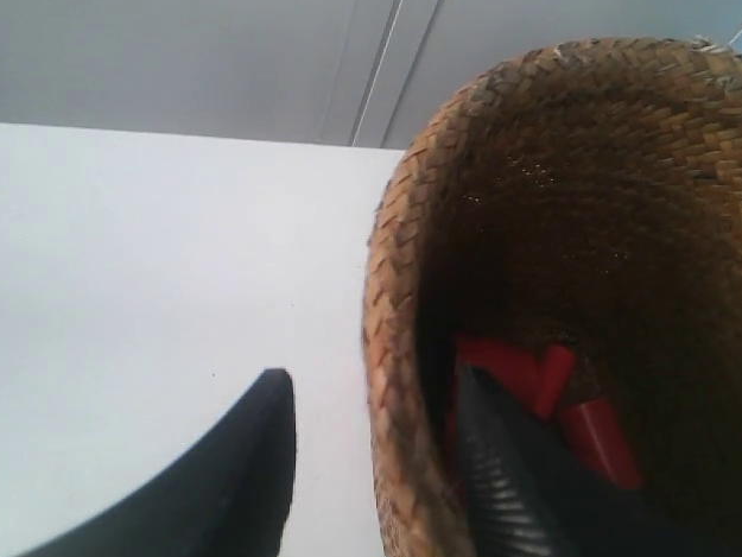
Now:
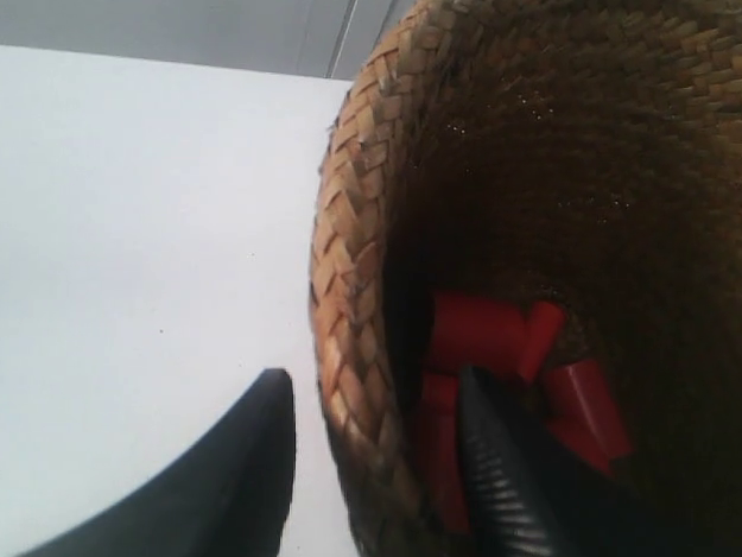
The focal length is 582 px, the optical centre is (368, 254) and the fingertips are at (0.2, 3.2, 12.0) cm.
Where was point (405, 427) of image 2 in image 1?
[432, 433]
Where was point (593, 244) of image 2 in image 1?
[598, 291]
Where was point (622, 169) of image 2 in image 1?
[618, 226]
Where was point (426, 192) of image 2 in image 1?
[451, 252]
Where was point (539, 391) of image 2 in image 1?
[555, 428]
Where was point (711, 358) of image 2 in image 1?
[711, 396]
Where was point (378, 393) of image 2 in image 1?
[412, 409]
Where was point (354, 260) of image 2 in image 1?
[396, 310]
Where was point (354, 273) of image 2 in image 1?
[396, 319]
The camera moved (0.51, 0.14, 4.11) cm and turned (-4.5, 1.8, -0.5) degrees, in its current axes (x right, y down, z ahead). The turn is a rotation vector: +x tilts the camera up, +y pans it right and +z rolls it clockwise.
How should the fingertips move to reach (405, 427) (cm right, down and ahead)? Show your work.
Match in image 1: (432, 433)
Lens distortion: small
Without the rotation = (432, 433) rotated by (4.5, -1.8, 0.5) degrees = (411, 384)
Disparity in y = 384 - 427 = -43 px
Pixels from centre = 384 - 254 = 130 px
Depth = (focal length · move down - pixels from centre · move ahead) / disparity = (582 · 0.14 - 130 · 4.11) / (-43) = (81.48 - 534.3) / (-43) = -452.82 / (-43) = 10.5 cm
Right of the camera = (x - centre x) · depth / focal length = (405 - 368) · 10.5 / 582 = 0.7 cm
Down from the camera = (y - centre y) · depth / focal length = (427 - 254) · 10.5 / 582 = 3.1 cm
Offset = (right, down, depth) - fingertips = (0.7, 3.1, 10.5) - (0.2, 3.2, 12.0) = (0.5, -0.1, -1.5) cm
Between the fingers? yes
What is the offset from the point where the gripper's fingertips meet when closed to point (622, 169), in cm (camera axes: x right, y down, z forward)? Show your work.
Match in image 1: (618, 226)
Lens distortion: small
Without the rotation = (618, 226) rotated by (4.5, -1.8, 0.5) degrees = (599, 183)
Disparity in x = 599 - 622 = -23 px
Pixels from centre = 599 - 368 = 231 px
Depth = (focal length · move right - pixels from centre · move ahead) / disparity = (582 · 0.51 - 231 · 4.11) / (-23) = (296.82 - 949.41) / (-23) = -652.59 / (-23) = 28.4 cm
Right of the camera ≈ 12.2 cm
Down from the camera ≈ -4.1 cm
Offset = (right, down, depth) - fingertips = (12.2, -4.1, 28.4) - (0.2, 3.2, 12.0) = (12.0, -7.3, 16.4) cm
Between the fingers? no
